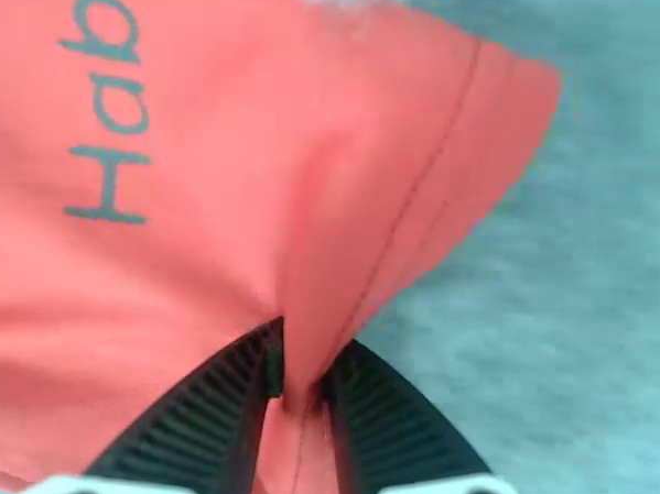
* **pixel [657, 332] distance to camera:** 14 centimeters.
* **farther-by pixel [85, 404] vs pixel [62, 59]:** 3 centimeters.
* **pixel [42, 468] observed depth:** 15 centimeters.
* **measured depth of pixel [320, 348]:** 13 centimeters.
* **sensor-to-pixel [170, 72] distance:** 12 centimeters.
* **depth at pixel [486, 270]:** 14 centimeters.
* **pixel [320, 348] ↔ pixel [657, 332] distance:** 10 centimeters.
